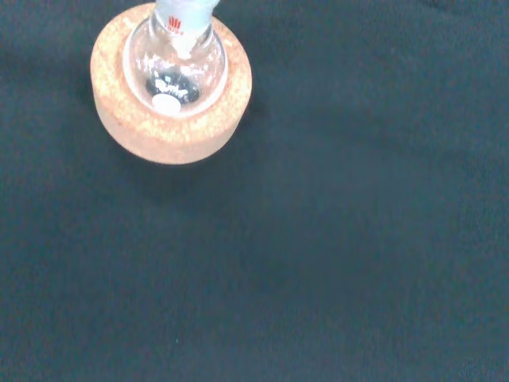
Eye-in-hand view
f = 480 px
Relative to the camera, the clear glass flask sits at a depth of 21.9 cm.
